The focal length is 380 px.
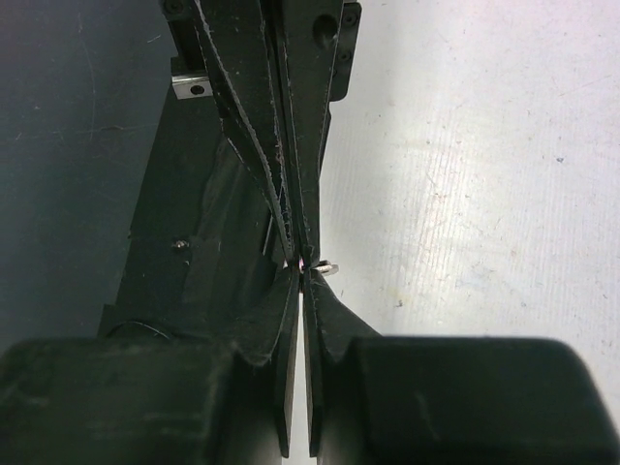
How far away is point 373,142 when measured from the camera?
1.167 ft

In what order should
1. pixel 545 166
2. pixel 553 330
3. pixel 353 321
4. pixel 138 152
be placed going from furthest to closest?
pixel 138 152 → pixel 545 166 → pixel 553 330 → pixel 353 321

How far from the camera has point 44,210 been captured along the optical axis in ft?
1.271

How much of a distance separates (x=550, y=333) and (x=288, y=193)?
289 mm

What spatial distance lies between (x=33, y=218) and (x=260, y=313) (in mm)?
398

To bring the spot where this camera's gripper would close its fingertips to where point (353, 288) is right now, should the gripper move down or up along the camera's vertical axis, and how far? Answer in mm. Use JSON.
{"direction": "down", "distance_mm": 31}

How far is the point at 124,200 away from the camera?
378mm

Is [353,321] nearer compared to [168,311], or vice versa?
[353,321]

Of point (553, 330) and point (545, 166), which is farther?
point (545, 166)

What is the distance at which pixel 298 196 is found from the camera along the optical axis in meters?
0.131

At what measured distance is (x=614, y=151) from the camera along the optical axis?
1.074 feet

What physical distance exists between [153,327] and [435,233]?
267 mm

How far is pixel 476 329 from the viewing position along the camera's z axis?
1.038ft

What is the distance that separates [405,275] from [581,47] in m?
0.266

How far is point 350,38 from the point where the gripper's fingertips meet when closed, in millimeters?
98

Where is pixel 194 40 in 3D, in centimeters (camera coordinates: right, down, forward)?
(-4.4, -7.4, 14.7)

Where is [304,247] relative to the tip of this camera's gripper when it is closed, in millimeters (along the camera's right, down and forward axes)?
(2, -13, -11)

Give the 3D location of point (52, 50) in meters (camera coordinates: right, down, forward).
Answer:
(-0.284, -0.201, 0.420)

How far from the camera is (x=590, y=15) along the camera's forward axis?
1.149ft

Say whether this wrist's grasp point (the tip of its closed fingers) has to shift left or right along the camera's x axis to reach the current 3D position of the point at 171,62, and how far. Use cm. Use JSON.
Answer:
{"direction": "left", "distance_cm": 5.6}

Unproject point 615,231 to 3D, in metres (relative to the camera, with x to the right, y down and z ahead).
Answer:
(0.258, 0.000, 0.316)

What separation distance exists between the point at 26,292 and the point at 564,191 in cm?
51.2

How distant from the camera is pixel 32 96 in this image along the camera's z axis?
413 mm

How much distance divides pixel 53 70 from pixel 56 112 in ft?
0.171

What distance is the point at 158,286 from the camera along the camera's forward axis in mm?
358

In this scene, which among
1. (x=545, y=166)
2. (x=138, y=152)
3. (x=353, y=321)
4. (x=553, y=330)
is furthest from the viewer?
(x=138, y=152)

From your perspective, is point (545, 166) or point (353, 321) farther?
point (545, 166)
